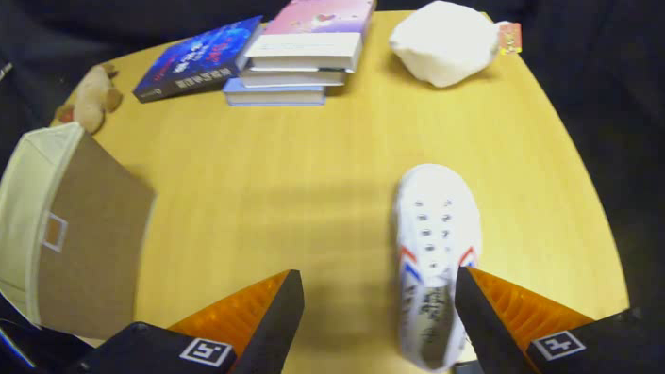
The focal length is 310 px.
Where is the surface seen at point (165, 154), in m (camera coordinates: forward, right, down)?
(0.445, -0.270, -0.050)

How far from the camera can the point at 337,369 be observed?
25.0cm

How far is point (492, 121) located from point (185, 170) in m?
0.45

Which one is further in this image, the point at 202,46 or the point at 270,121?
the point at 202,46

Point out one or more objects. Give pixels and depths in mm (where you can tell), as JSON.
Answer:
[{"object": "worktop", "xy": [296, 180], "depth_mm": 387}, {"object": "white bag", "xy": [444, 42], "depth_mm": 360}, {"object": "small plush toy", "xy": [94, 96]}]

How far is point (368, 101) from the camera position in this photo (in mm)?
448

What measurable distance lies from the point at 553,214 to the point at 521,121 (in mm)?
173

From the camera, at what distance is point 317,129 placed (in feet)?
1.41

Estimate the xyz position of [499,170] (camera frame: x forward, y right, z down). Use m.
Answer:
(0.342, 0.205, -0.020)

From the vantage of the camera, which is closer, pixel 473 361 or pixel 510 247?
pixel 473 361

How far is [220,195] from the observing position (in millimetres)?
391

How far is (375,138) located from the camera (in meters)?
0.41

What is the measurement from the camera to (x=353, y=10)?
17.48 inches

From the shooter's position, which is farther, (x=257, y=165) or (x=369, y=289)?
(x=257, y=165)

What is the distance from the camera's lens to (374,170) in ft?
1.24

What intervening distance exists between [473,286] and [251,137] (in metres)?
0.39

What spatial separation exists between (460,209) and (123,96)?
2.387 feet

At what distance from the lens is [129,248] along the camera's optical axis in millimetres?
332
